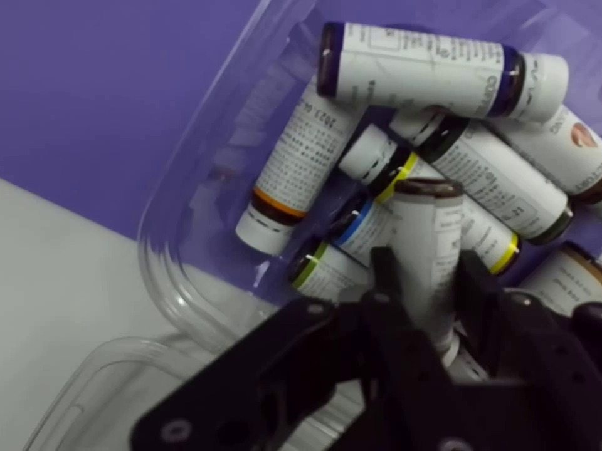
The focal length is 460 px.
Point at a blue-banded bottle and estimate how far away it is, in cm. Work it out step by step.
Location: (435, 72)
Edges: (319, 59), (565, 90)
Size in pixels = √((565 − 319)² + (90 − 59)²) = 248 px
Physical size ≈ 7.8 cm
Depth = focal length × physical size / size in pixels = 460 × 7.8 / 248 = 14.5 cm
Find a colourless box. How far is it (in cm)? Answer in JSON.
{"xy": [155, 269], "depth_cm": 20.7}
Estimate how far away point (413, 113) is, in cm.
16.7
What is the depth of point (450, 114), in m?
0.153
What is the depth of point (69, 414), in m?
0.226
